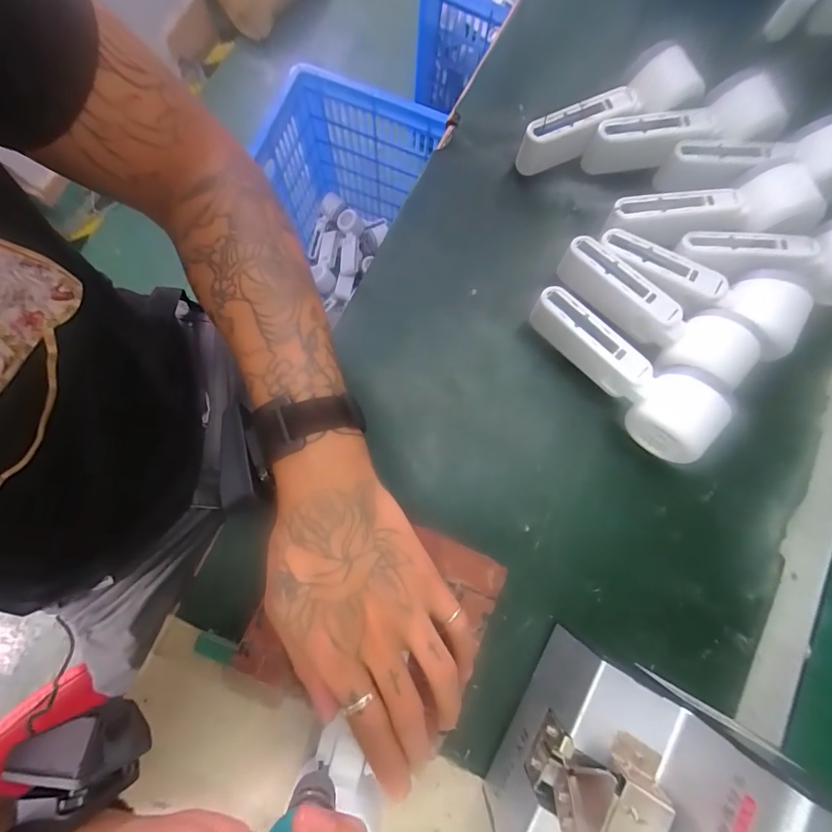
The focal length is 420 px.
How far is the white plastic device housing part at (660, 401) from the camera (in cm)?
32.3
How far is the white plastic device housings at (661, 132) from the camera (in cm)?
35.3
